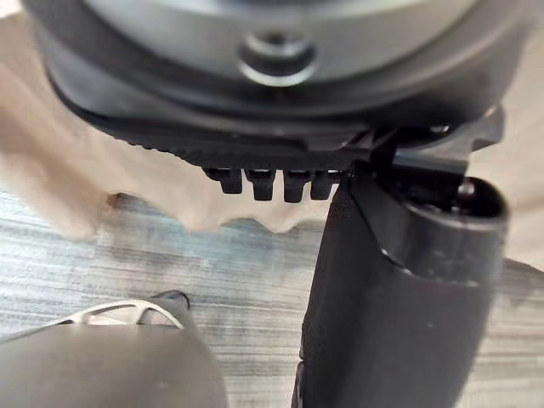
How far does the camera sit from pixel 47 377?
102 millimetres

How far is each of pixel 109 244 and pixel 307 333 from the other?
54.7cm

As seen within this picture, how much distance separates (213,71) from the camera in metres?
0.049

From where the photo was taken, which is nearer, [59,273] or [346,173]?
[346,173]

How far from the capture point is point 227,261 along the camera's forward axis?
0.555 meters

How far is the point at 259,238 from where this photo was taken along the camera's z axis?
0.581 metres

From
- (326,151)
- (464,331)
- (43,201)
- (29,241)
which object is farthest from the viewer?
(29,241)

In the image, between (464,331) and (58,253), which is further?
(58,253)

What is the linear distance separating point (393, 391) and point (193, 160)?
0.079 metres

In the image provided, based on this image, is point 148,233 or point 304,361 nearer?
point 304,361

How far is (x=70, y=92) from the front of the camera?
0.054 meters

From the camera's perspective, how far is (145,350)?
15.6cm

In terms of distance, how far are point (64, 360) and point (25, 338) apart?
4.6cm

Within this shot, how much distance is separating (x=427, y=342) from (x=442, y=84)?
0.161 ft

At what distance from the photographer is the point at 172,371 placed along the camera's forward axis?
14.8cm

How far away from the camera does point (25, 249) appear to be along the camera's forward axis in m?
0.458

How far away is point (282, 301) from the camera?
0.580m

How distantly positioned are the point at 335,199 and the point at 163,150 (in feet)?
0.166

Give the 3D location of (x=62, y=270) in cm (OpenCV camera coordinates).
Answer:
(-41.1, 9.9, 47.1)

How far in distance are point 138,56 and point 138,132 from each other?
0.020m

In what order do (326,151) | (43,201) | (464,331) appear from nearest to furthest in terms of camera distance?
1. (464,331)
2. (326,151)
3. (43,201)

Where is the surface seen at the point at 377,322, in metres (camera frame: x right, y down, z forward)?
(0.019, 0.021, 0.052)

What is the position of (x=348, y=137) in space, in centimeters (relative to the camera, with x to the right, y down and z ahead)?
(1.6, -1.9, 6.1)
